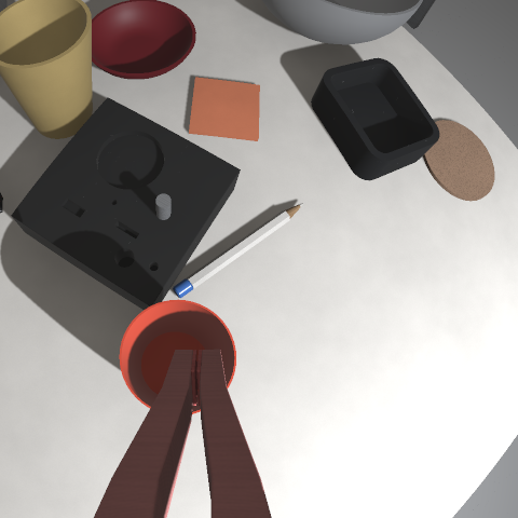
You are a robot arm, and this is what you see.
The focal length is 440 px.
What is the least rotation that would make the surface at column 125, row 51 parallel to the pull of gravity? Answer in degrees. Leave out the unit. 90
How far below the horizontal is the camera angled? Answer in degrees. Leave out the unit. 70
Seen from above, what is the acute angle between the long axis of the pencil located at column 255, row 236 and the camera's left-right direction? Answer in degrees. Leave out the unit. 39
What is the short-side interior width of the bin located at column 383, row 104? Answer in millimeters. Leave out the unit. 71
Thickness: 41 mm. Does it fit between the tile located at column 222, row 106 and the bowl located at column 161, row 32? no
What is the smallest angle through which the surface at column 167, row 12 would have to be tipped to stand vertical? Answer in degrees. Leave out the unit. 30
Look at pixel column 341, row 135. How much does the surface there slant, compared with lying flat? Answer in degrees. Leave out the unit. 90
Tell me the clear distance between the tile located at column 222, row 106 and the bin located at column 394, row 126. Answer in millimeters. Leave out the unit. 49
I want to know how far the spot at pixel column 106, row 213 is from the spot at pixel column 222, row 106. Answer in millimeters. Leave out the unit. 145
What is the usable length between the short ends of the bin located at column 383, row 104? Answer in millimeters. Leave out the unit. 84
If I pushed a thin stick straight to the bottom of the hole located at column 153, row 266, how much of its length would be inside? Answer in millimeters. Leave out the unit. 9
